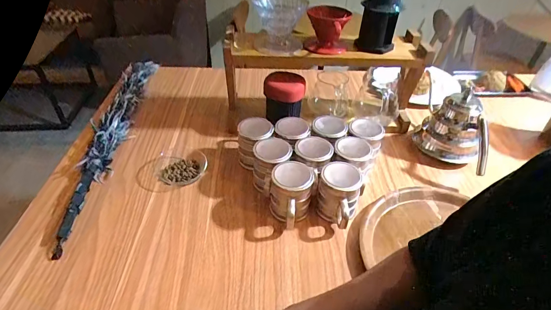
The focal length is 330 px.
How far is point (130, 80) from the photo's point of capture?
88.1 cm

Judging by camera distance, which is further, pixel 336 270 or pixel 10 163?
pixel 10 163

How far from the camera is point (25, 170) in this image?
1.973 meters

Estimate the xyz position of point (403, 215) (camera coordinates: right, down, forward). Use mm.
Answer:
(232, 111, 595)

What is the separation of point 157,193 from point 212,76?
51.1 cm

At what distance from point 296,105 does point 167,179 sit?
0.315 meters

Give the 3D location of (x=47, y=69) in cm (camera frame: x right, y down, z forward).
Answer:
(-164.5, -61.8, 235.6)

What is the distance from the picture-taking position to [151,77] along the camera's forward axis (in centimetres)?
93.1

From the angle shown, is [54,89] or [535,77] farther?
[54,89]

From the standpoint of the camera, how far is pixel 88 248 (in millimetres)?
533

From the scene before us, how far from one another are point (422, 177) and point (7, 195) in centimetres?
224.6

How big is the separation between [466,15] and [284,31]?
149.4 centimetres

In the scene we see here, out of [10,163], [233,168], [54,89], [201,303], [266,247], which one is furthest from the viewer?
[54,89]

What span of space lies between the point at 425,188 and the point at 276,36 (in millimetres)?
422

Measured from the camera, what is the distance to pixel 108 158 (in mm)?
689

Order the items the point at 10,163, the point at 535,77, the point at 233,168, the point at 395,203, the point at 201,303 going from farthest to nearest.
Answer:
the point at 10,163 > the point at 535,77 > the point at 233,168 > the point at 395,203 > the point at 201,303

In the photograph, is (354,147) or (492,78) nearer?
(354,147)

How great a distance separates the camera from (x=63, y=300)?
0.472 m

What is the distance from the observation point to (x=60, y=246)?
531 millimetres

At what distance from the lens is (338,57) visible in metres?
0.658

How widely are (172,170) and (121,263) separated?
211 mm

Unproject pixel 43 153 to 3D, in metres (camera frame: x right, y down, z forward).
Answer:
(-1.452, -0.007, 2.049)

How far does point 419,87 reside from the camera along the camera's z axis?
2.793 ft
